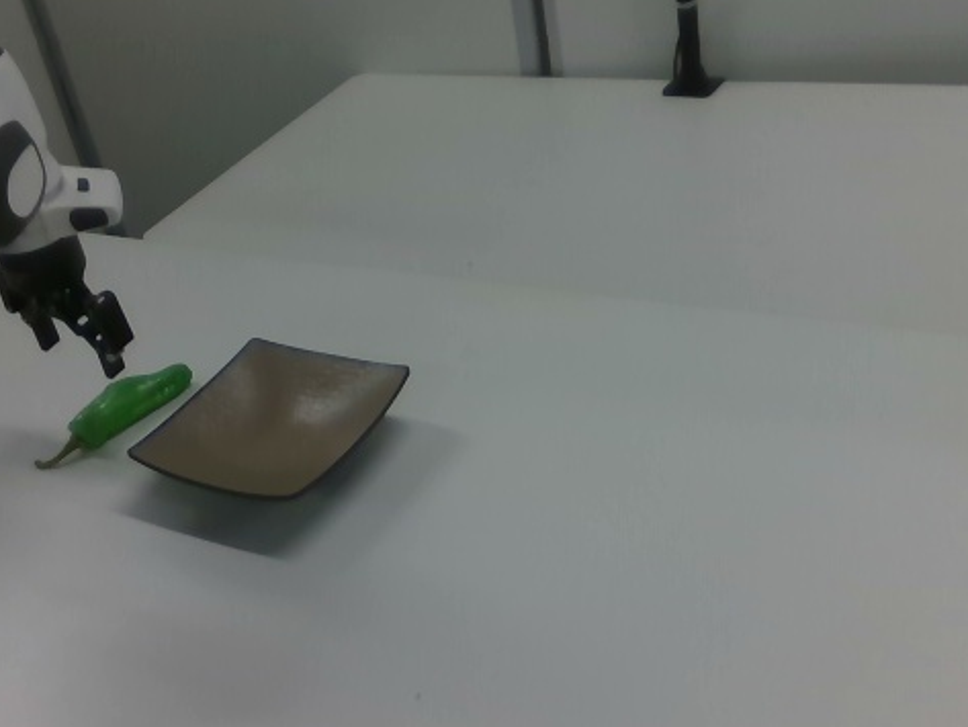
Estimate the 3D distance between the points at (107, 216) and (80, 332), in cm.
13.2
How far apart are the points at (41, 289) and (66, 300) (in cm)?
3.0
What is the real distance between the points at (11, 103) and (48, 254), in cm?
15.6
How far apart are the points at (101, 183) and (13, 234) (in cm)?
14.1
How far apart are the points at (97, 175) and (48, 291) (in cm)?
11.9
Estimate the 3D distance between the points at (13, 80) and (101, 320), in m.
0.241
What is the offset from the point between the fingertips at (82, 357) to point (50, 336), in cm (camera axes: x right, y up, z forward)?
-3.7, 2.1, 1.3
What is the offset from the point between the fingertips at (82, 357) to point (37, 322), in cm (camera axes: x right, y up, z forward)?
-4.4, 3.5, -0.7
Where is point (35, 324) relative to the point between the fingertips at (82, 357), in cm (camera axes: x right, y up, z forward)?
-4.5, 3.3, -0.9
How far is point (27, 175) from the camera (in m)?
1.026
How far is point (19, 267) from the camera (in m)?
1.141
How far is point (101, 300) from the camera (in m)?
1.172
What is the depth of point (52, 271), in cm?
115.1
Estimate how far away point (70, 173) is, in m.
1.148
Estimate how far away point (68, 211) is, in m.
1.116
